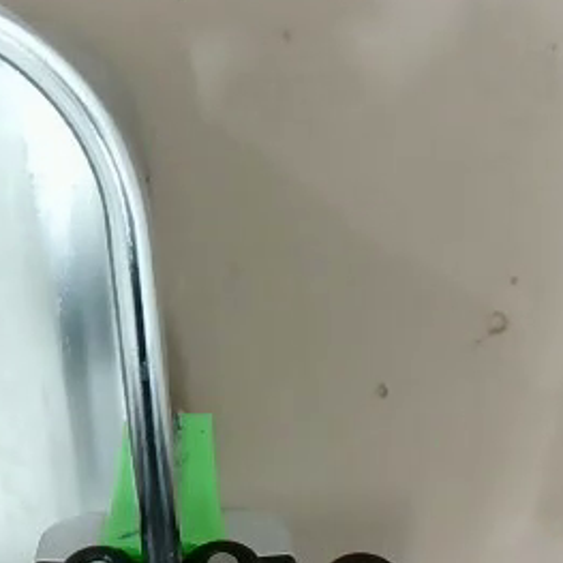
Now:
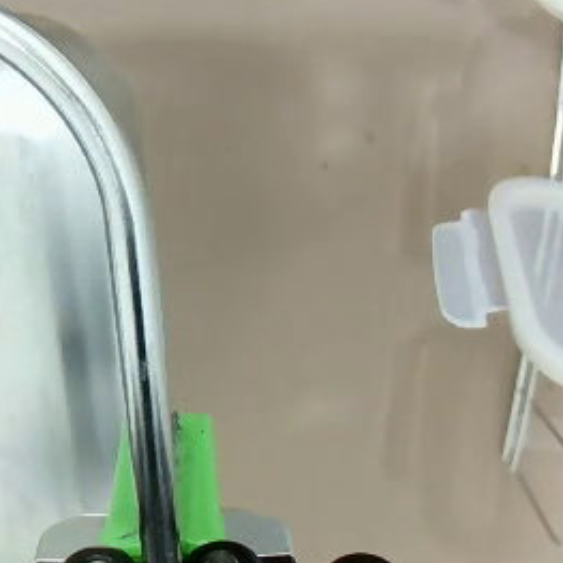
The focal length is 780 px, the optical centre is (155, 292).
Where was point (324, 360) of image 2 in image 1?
out of view
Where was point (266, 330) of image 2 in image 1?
out of view
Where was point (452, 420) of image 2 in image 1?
out of view
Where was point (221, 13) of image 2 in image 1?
[104, 18]
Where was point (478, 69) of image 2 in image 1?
out of view
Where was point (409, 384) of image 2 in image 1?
out of view
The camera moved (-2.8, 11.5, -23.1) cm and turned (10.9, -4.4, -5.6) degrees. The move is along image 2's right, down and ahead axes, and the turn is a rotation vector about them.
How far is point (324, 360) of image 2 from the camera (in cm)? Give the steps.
In image 1: out of view, so can't triangulate
Depth ≈ 39.5 cm
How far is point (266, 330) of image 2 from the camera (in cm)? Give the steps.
In image 1: out of view, so can't triangulate
Depth ≈ 39.8 cm
